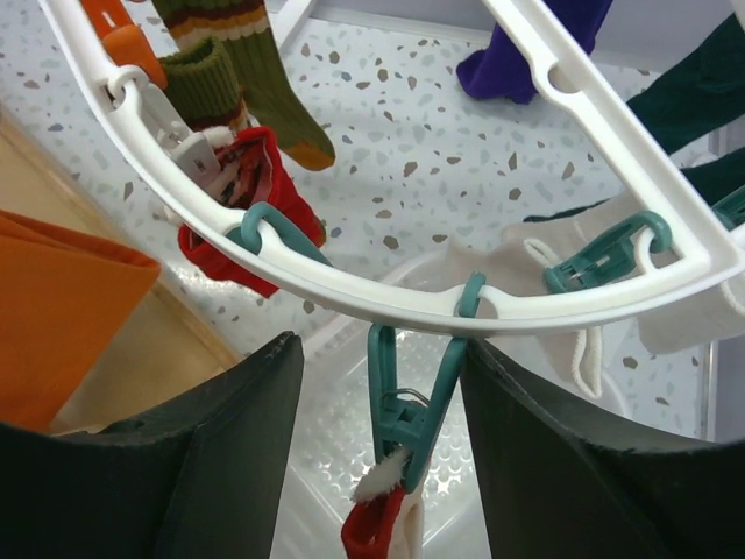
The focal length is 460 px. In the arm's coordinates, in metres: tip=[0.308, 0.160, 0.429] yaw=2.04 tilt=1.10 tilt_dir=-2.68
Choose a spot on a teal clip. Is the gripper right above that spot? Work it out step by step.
Teal clip: at (408, 408)
Where the gripper would land: (377, 341)
Gap right in the picture ≈ 0.009 m
Gap up in the picture ≈ -0.020 m
Picture right, in the arm's axes = (cos(yaw), sin(yaw)) = (cos(2.04), sin(2.04)) = (-0.452, 0.892)
Picture up, in the arm's axes = (-sin(yaw), cos(yaw)) = (-0.892, -0.452)
Move = gap right × picture right + gap up × picture up = 0.009 × (-0.452, 0.892) + (-0.020) × (-0.892, -0.452) = (0.014, 0.017) m
Target = tip + move = (0.308, 0.160) + (0.014, 0.017) = (0.322, 0.177) m
Distance to move = √(0.014² + 0.017²) = 0.022 m
Lined up (within 0.02 m)? 0.022 ≥ 0.02, so no
